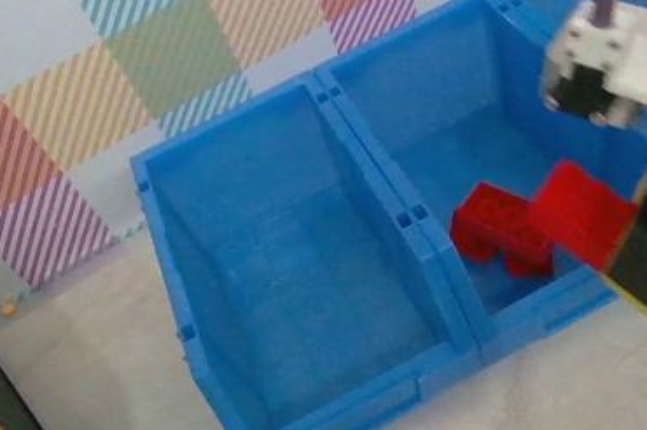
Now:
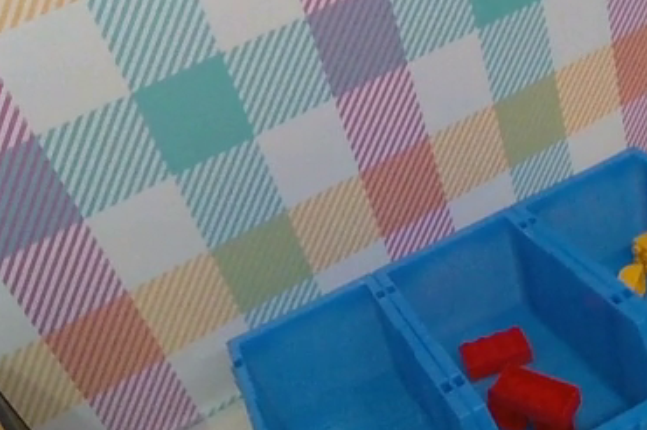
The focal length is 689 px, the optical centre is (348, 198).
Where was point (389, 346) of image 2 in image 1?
[334, 160]
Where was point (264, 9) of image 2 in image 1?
out of view
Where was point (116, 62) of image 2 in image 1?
out of view
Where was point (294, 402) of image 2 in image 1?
[221, 226]
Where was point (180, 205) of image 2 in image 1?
out of view
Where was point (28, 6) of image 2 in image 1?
out of view
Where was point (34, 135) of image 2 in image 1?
out of view
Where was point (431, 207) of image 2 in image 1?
out of view
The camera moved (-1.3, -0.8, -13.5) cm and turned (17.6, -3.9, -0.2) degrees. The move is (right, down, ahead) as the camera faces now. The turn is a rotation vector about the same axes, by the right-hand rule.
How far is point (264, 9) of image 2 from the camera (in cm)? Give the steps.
In image 1: out of view, so can't triangulate
Estimated depth ≈ 62.6 cm
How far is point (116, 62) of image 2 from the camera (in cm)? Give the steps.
In image 1: out of view, so can't triangulate
Estimated depth ≈ 58.6 cm
